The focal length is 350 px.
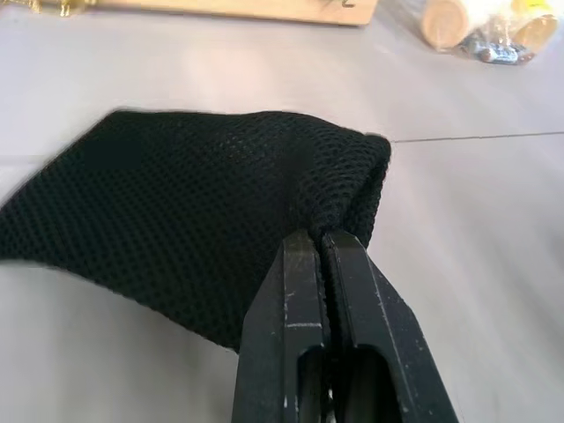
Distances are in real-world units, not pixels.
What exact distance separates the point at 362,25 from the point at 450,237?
0.877 ft

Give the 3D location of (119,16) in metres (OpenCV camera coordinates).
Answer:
(-0.126, -0.153, 0.267)

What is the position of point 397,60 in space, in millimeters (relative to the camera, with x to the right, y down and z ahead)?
(112, -148, 334)

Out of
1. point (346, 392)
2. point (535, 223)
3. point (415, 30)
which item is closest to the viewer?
point (346, 392)

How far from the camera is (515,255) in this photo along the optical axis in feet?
0.67

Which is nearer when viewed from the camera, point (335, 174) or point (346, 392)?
point (346, 392)

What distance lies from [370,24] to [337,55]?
99 mm

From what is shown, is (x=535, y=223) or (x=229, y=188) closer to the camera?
(x=229, y=188)

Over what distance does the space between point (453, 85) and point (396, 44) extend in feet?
0.24

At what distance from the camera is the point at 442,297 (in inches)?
6.76

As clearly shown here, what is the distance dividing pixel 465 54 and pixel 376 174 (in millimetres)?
357

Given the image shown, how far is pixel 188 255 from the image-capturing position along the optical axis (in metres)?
0.12

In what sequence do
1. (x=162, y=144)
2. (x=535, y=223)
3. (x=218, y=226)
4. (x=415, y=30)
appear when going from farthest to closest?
(x=415, y=30)
(x=535, y=223)
(x=162, y=144)
(x=218, y=226)

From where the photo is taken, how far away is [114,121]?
0.595ft

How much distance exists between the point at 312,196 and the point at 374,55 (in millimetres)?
284

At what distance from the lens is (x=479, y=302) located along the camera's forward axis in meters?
0.18

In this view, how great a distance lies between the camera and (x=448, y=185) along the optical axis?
233 millimetres

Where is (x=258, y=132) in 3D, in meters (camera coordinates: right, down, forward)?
(-0.010, -0.034, 0.146)

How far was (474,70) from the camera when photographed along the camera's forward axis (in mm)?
365

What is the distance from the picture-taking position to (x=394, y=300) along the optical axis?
66 millimetres

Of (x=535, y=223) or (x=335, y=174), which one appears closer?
(x=335, y=174)

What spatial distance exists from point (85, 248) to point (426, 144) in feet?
0.76

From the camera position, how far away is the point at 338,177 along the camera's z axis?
0.10 m
